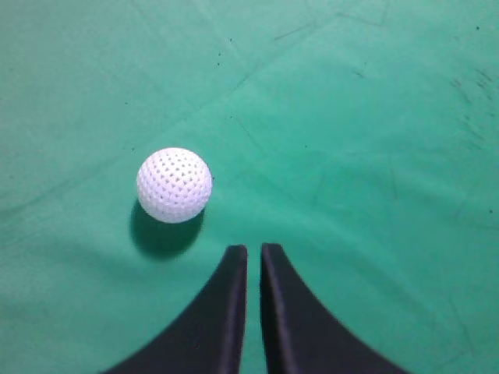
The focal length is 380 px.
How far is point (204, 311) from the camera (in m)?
0.080
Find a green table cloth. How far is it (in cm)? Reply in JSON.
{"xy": [340, 118], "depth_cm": 24.3}
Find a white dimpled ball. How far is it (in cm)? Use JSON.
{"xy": [174, 177], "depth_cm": 19.1}
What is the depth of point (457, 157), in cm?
24.7
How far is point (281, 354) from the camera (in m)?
0.072
